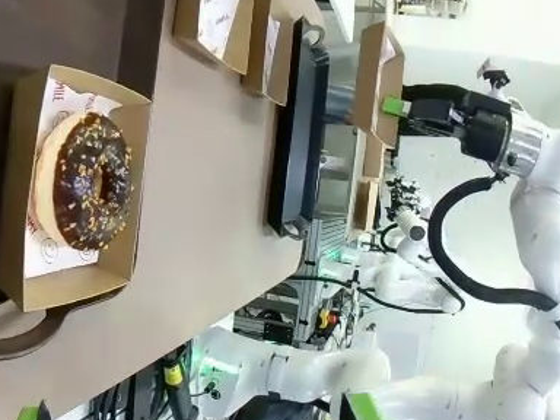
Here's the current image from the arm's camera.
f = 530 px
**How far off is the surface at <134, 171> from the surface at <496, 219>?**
Roughly 4870 millimeters

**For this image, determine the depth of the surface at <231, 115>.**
Roughly 663 millimeters

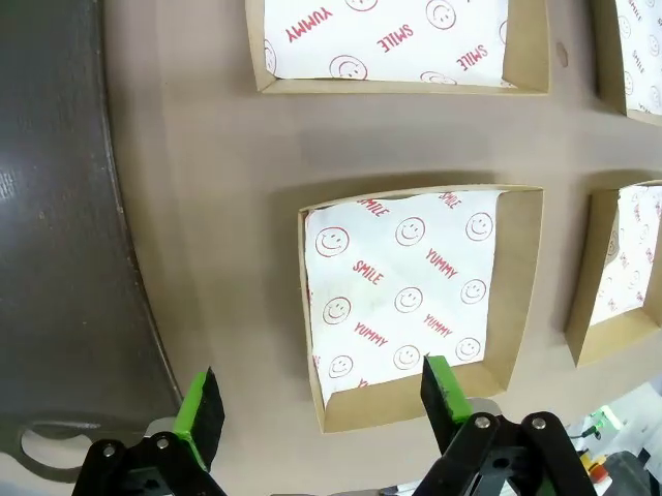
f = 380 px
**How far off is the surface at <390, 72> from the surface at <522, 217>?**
Roughly 109 millimeters

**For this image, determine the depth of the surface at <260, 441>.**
Roughly 248 millimeters

